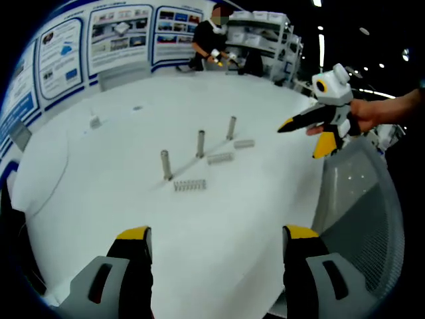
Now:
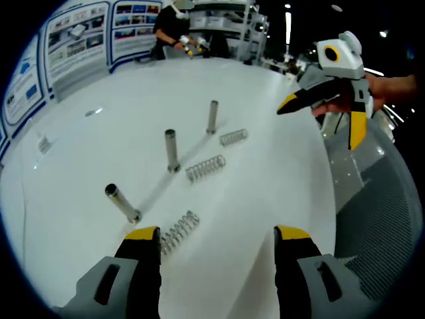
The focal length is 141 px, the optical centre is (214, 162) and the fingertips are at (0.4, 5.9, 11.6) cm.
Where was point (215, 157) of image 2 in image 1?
[228, 153]
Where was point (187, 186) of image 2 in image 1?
[206, 166]
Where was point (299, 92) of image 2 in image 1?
[295, 117]
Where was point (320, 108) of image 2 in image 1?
[312, 129]
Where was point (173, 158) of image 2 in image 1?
[200, 149]
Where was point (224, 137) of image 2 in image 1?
[237, 143]
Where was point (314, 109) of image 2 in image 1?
[308, 130]
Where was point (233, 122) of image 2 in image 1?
[247, 134]
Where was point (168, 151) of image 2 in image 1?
[198, 144]
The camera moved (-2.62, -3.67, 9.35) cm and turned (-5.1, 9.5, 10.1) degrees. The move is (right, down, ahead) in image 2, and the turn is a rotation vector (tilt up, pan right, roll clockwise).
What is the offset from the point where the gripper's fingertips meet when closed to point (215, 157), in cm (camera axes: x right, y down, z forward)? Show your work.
Match in image 1: (228, 153)
Lens distortion: small
With the camera's turn undone = (228, 153) rotated by (5.1, -9.5, -10.1) degrees = (202, 140)
Shift in y = 140 - 157 = -17 px
Pixels from centre = 140 - 162 = -22 px
Depth = (focal length × move down - pixels from centre × move ahead) / shift = (141 × (-3.67) - (-22) × 9.35) / (-17) = (-517.47 - (-205.7)) / (-17) = -311.77 / (-17) = 18.3 cm
Right of the camera = (x - centre x) × depth / focal length = (215 - 214) × 18.3 / 141 = 0.1 cm
Down from the camera = (y - centre y) × depth / focal length = (157 - 162) × 18.3 / 141 = -0.6 cm
From the fingertips = (right, down, depth) - fingertips = (0.1, -0.6, 18.3) - (0.4, 5.9, 11.6) = (-0.3, -6.5, 6.7) cm
Between the fingers? no
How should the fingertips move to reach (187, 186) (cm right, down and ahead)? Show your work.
Match in image 1: (206, 166)
Lens distortion: small
With the camera's turn undone = (206, 166) rotated by (5.1, -9.5, -10.1) degrees = (182, 157)
Shift in y = 157 - 186 = -29 px
Pixels from centre = 157 - 162 = -5 px
Depth = (focal length × move down - pixels from centre × move ahead) / shift = (141 × (-3.67) - (-5) × 9.35) / (-29) = (-517.47 - (-46.75)) / (-29) = -470.72 / (-29) = 16.2 cm
Right of the camera = (x - centre x) × depth / focal length = (187 - 214) × 16.2 / 141 = -3.1 cm
Down from the camera = (y - centre y) × depth / focal length = (186 - 162) × 16.2 / 141 = 2.8 cm
From the fingertips = (right, down, depth) - fingertips = (-3.1, 2.8, 16.2) - (0.4, 5.9, 11.6) = (-3.5, -3.1, 4.6) cm
Between the fingers? no
